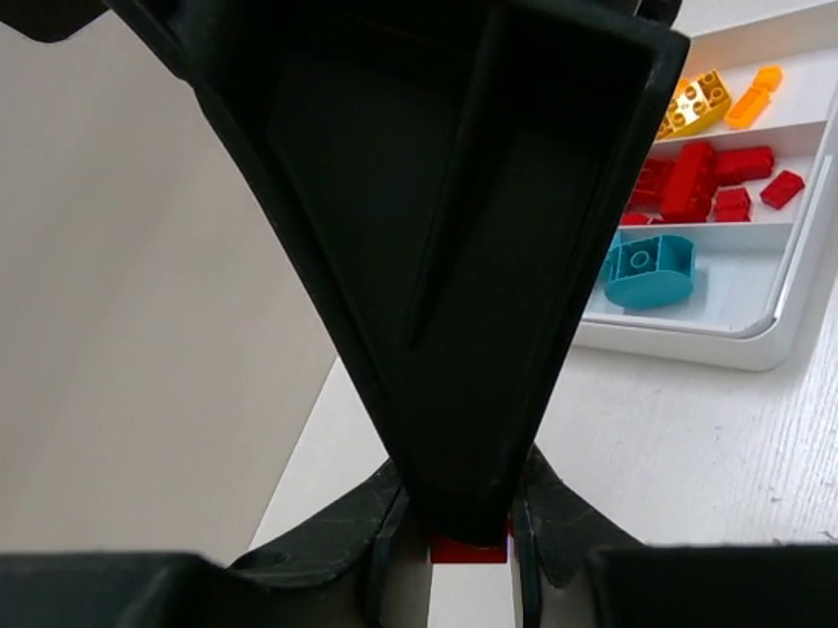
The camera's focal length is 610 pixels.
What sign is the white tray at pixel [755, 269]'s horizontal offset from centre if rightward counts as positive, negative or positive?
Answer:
positive
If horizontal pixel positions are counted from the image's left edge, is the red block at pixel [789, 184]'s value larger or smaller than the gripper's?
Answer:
larger
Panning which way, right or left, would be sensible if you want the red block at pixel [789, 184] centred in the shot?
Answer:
right
